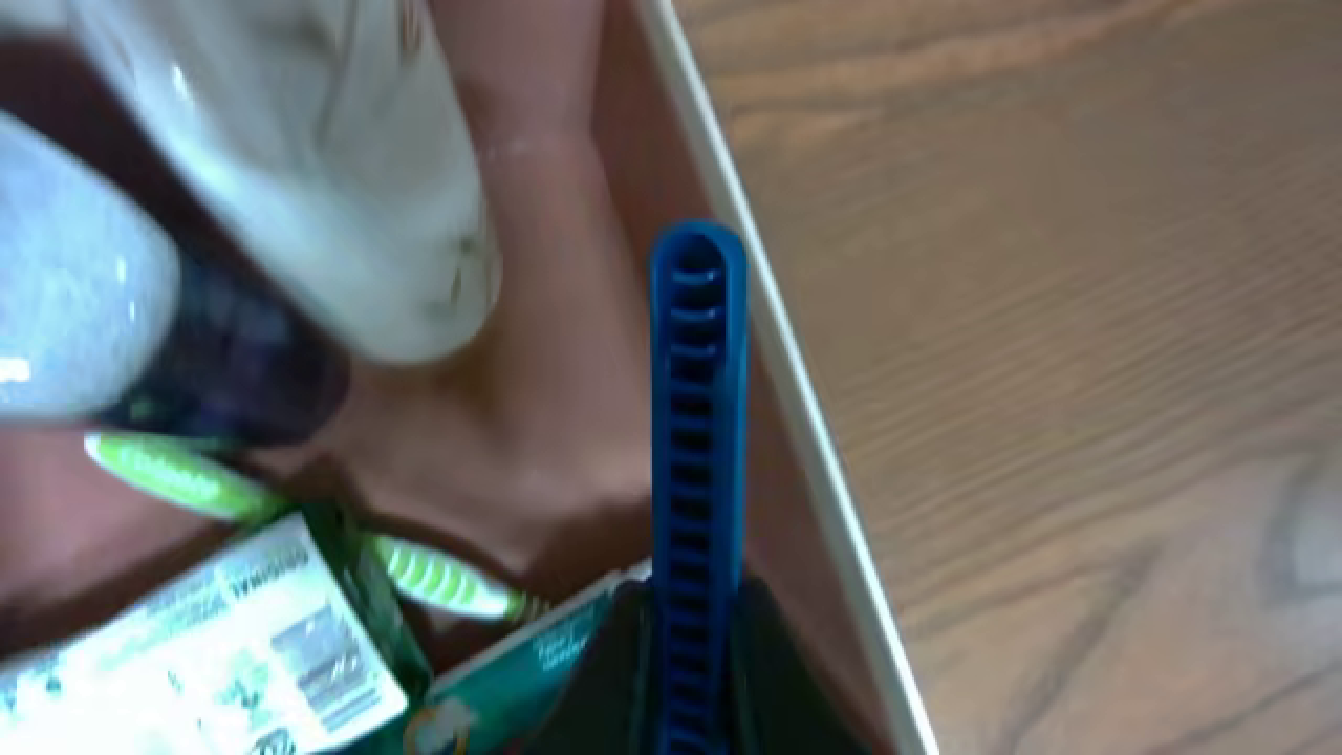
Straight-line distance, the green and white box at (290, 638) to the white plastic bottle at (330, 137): 0.115 m.
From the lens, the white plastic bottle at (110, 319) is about 0.097 m away.
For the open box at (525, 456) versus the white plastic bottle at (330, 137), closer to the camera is the white plastic bottle.
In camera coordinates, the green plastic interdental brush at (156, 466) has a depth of 0.170 m.
